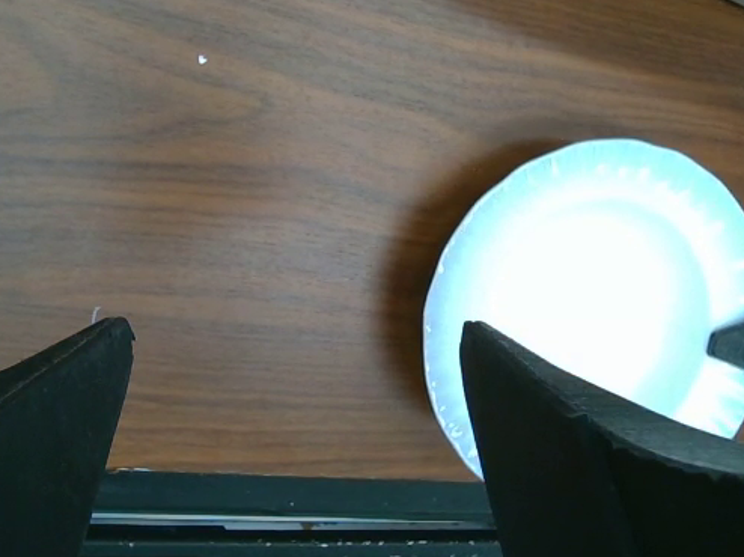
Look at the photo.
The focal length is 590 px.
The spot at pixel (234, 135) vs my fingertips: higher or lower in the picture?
Higher
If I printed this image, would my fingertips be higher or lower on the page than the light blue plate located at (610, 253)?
Lower
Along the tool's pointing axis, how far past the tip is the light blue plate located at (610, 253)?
Approx. 0.112 meters
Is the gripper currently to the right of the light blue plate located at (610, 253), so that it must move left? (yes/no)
No
